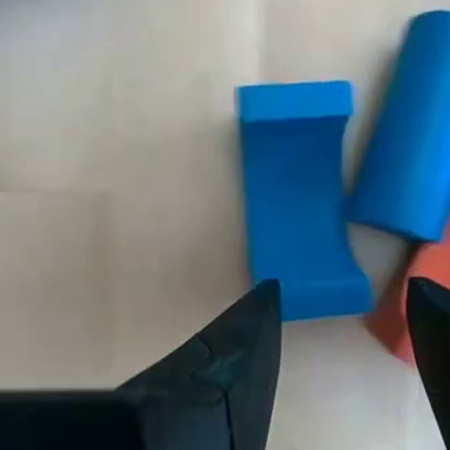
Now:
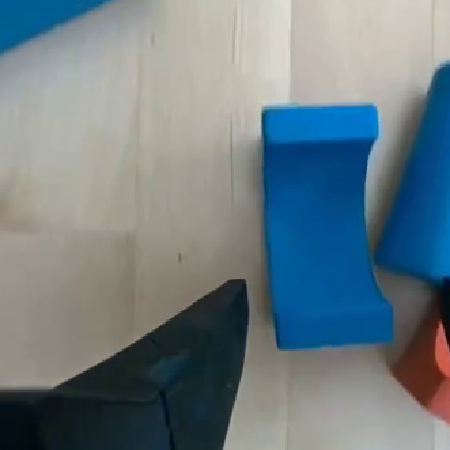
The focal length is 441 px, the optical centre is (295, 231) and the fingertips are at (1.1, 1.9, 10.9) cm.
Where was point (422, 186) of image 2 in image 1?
[392, 140]
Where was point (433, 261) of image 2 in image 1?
[402, 216]
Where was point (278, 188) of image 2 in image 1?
[254, 162]
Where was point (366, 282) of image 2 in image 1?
[343, 255]
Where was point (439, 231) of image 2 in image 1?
[408, 185]
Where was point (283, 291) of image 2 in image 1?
[263, 258]
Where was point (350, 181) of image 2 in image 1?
[325, 156]
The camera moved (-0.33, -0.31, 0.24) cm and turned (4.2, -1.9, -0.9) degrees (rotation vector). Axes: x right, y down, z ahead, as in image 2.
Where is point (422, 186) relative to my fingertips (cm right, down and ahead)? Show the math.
In image 1: (392, 140)
Lens distortion: small
With the camera's turn undone = (392, 140) rotated by (-4.2, 1.9, 0.9) degrees = (407, 174)
Parallax in x = 407 - 422 = -15 px
Pixels from centre = 407 - 295 = 112 px
Depth = (focal length * move right - pixels from centre * move ahead) / parallax = (441 * (-0.33) - 112 * 0.24) / (-15) = (-145.53 - 26.88) / (-15) = -172.41 / (-15) = 11.5 cm
Right of the camera = (x - centre x) * depth / focal length = (422 - 295) * 11.5 / 441 = 3.3 cm
Down from the camera = (y - centre y) * depth / focal length = (186 - 231) * 11.5 / 441 = -1.2 cm
From the fingertips = (right, down, depth) - fingertips = (3.3, -1.2, 11.5) - (1.1, 1.9, 10.9) = (2.2, -3.1, 0.6) cm
Would closing now pinch that exact spot? no
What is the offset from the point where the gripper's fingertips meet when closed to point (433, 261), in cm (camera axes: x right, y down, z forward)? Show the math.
In image 1: (402, 216)
Lens distortion: small
With the camera's turn undone = (402, 216) rotated by (-4.2, 1.9, 0.9) degrees = (418, 250)
Parallax in x = 418 - 433 = -15 px
Pixels from centre = 418 - 295 = 123 px
Depth = (focal length * move right - pixels from centre * move ahead) / parallax = (441 * (-0.33) - 123 * 0.24) / (-15) = (-145.53 - 29.52) / (-15) = -175.05 / (-15) = 11.7 cm
Right of the camera = (x - centre x) * depth / focal length = (433 - 295) * 11.7 / 441 = 3.7 cm
Down from the camera = (y - centre y) * depth / focal length = (261 - 231) * 11.7 / 441 = 0.8 cm
From the fingertips = (right, down, depth) - fingertips = (3.7, 0.8, 11.7) - (1.1, 1.9, 10.9) = (2.6, -1.1, 0.8) cm
Would closing now pinch that exact spot? maybe
